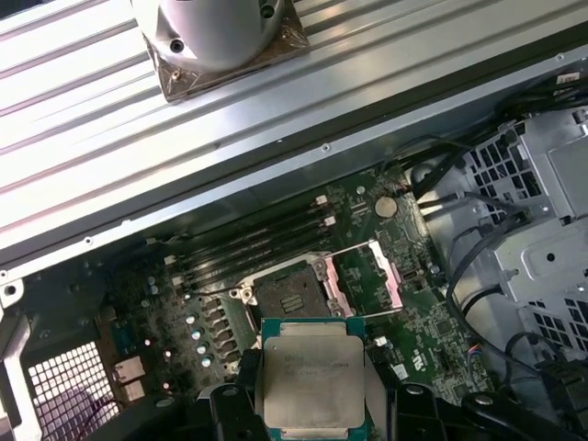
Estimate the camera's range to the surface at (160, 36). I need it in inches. 13.5 in
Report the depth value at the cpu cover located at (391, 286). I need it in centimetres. 29.4 cm
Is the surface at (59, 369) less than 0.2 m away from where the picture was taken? no
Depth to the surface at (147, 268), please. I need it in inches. 13.5 in
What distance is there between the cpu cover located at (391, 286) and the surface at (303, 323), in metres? 0.151 m
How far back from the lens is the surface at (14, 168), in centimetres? 37.0 cm
